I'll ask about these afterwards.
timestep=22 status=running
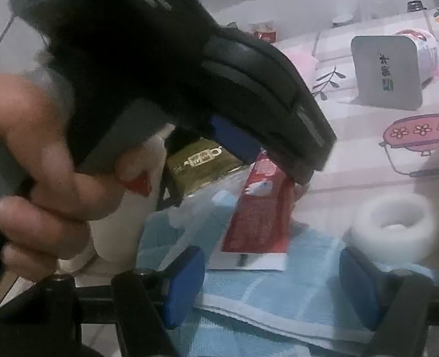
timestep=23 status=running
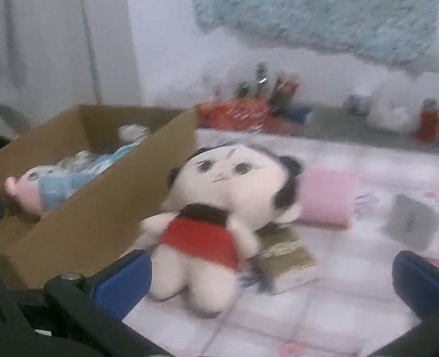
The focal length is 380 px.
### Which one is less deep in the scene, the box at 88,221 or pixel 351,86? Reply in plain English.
the box at 88,221

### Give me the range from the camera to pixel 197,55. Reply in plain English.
1997 mm from the camera.

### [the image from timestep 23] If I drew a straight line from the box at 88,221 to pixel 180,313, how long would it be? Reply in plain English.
Estimated: 161 mm.

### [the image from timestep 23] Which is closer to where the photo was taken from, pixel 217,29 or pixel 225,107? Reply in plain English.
Closer: pixel 225,107

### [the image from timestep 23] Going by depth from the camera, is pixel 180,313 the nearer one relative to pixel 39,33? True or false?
true

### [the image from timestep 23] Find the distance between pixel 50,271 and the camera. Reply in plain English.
Pixel 50,271 sits about 405 mm away.

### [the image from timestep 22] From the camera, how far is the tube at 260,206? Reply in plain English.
That's 209 mm.

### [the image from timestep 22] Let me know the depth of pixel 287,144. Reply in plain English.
I'd estimate 148 mm.

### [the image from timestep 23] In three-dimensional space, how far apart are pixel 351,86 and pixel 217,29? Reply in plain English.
780 mm

